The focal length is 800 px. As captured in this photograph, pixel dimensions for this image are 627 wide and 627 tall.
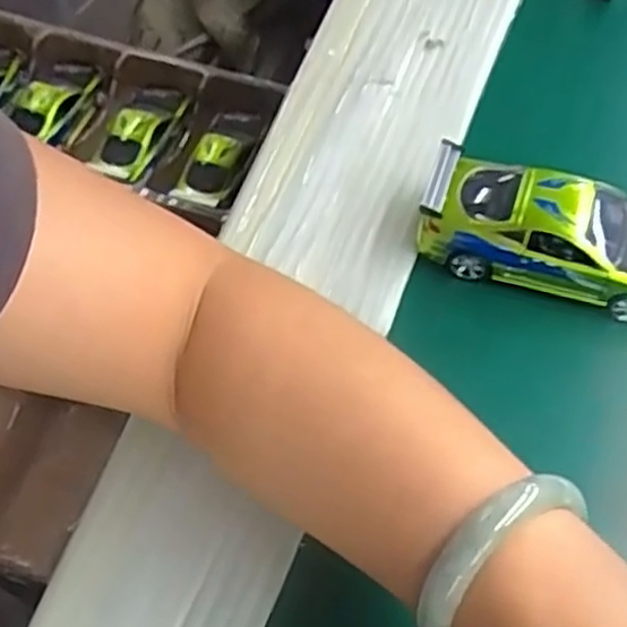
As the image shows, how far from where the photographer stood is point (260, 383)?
260mm

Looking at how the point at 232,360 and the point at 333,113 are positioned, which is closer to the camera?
the point at 232,360

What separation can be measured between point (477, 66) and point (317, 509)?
1.027 feet

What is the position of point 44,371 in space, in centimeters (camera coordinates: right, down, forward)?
(-8.5, 1.9, 26.7)

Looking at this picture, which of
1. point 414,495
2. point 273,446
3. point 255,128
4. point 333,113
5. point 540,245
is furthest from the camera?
point 255,128

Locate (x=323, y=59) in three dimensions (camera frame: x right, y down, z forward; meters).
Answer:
(0.007, -0.140, 0.454)

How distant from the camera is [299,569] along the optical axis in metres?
0.288

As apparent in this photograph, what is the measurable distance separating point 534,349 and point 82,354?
0.701ft

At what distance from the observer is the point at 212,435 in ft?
0.909

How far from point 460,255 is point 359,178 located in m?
0.079

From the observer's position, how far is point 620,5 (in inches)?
19.43

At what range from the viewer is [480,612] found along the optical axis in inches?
8.21

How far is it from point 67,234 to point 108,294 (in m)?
0.021

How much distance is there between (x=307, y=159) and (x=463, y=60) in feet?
0.404

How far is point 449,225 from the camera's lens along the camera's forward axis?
0.352 meters

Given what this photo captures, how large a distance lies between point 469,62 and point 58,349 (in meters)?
0.313

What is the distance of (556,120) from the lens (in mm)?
574

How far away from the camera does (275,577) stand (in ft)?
0.940

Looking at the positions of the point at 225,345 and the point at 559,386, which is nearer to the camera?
the point at 225,345

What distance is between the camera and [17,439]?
0.580 metres

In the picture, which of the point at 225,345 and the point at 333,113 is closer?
the point at 225,345

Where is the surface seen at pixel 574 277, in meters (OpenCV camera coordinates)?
(0.117, -0.016, 0.346)

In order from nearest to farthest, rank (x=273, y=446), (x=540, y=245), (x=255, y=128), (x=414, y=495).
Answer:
(x=414, y=495)
(x=273, y=446)
(x=540, y=245)
(x=255, y=128)
